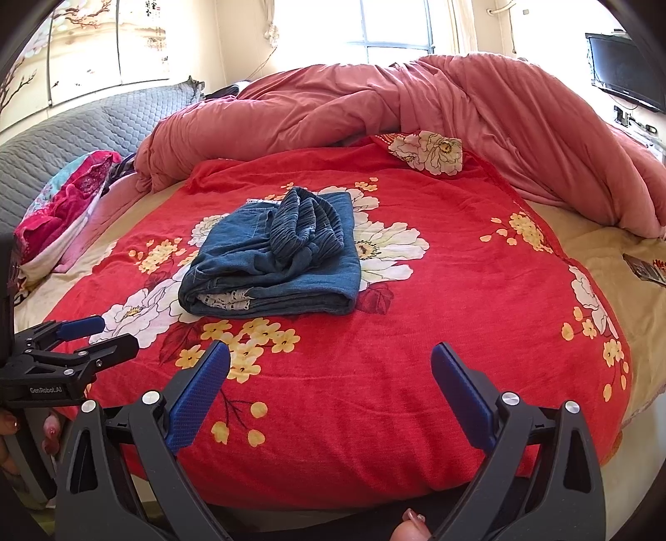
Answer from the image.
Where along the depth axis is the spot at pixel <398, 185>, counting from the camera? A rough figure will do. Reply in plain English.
The depth is 0.44 metres.
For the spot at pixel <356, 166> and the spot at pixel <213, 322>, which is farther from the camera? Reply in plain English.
It would be the spot at pixel <356, 166>.
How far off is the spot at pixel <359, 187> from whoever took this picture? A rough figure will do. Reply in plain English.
The spot at pixel <359, 187> sits about 0.45 metres away.
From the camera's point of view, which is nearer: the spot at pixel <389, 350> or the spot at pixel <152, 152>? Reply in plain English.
That's the spot at pixel <389, 350>.
